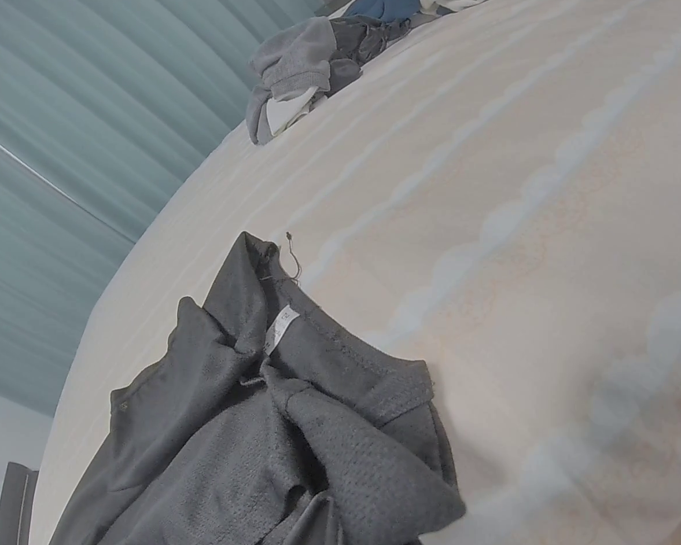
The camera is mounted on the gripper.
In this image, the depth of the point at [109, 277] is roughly 150.5 centimeters.
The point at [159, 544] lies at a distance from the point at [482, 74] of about 38.9 centimeters.
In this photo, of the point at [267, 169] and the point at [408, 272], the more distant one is the point at [267, 169].
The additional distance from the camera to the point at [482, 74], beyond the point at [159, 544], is 13.0 centimeters.
